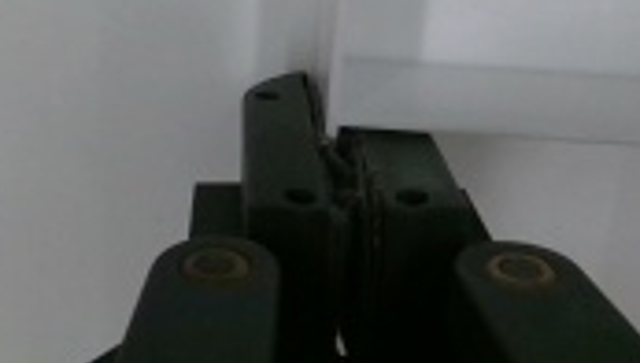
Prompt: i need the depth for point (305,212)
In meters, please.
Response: 0.081

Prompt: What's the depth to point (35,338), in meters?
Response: 0.164

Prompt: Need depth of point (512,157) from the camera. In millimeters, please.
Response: 136

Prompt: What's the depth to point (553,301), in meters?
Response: 0.070

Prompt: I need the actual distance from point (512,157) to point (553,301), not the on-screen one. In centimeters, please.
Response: 6.8

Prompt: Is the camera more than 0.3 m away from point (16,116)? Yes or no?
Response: no

